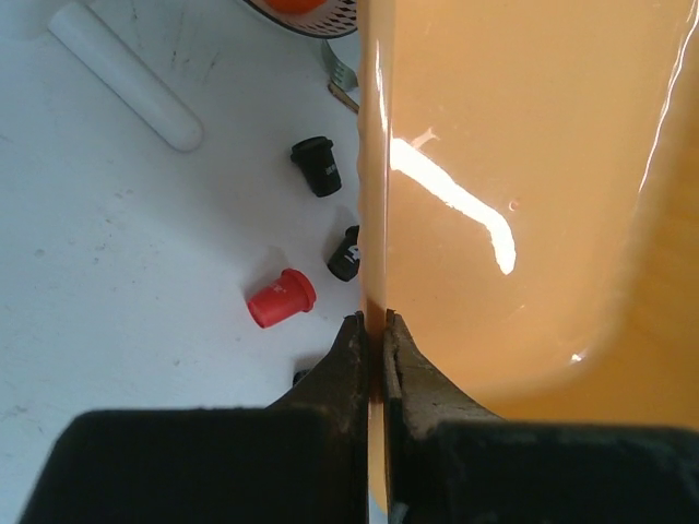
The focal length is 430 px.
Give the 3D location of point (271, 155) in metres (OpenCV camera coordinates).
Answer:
(-0.063, -0.087, 0.342)

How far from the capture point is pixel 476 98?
6.72 inches

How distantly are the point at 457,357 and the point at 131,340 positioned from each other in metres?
0.192

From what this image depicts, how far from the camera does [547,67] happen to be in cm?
17.5

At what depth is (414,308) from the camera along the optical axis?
20.5cm

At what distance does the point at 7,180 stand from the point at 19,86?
54 millimetres

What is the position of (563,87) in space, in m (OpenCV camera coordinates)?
(0.092, -0.076, 0.183)

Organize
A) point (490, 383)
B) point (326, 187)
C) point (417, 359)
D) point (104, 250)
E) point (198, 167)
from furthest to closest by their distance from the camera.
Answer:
1. point (326, 187)
2. point (198, 167)
3. point (104, 250)
4. point (490, 383)
5. point (417, 359)

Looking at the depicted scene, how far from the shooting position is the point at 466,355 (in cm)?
22.5

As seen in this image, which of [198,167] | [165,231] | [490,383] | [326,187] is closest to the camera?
[490,383]

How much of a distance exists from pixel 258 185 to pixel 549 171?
0.694 feet

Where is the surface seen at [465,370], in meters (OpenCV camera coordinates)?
(0.061, 0.056, 0.225)

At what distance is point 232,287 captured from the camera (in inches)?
12.08

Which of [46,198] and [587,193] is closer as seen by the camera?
[587,193]

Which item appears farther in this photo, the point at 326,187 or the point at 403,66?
the point at 326,187

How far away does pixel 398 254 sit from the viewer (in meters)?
0.189

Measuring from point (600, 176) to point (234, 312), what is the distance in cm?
24.1

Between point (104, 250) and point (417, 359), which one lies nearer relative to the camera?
point (417, 359)

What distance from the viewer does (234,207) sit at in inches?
12.40

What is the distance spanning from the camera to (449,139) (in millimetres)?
175

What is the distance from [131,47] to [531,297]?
29.4cm

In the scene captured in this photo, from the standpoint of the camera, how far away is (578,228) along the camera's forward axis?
220mm

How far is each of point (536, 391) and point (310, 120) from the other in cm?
27.7
